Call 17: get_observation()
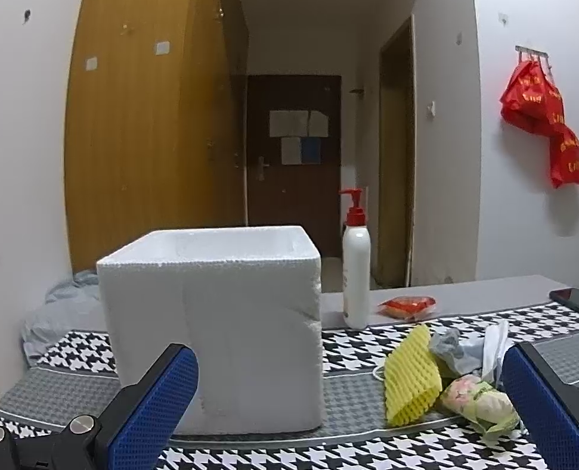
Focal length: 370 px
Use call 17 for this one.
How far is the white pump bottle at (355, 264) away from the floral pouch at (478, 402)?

~26.5 cm.

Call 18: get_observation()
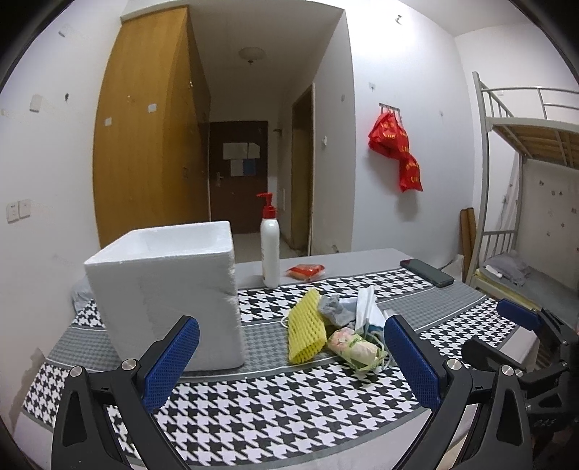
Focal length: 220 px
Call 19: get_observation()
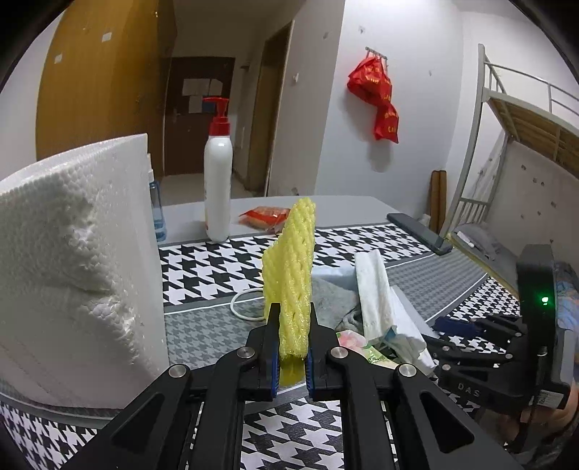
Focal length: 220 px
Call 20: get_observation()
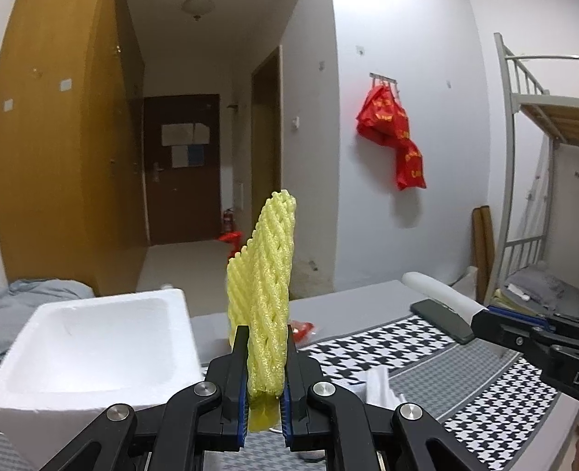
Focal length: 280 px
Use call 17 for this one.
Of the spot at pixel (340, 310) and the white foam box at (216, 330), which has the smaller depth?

The white foam box at (216, 330).

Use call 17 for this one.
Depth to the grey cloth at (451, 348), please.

~29.8 cm.

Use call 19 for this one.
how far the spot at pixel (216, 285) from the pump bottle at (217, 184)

~12.6 cm.

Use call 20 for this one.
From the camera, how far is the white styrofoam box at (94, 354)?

~24.7 cm.

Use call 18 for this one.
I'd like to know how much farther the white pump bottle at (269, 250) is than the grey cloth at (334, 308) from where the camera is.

~16.5 cm.

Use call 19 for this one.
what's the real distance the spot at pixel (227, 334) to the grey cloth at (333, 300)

~10.2 cm.

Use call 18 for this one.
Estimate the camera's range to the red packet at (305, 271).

~50.9 cm.

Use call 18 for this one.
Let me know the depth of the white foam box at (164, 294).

~19.8 cm.

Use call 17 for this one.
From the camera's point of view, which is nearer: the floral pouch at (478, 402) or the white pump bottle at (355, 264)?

The floral pouch.

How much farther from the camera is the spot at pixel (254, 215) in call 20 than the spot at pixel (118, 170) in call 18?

188.8 cm.

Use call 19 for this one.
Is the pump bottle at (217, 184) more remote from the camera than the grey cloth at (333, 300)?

Yes.

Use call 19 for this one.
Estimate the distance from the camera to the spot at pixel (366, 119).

~123.4 cm.

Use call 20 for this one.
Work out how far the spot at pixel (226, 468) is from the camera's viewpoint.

~21.8 cm.

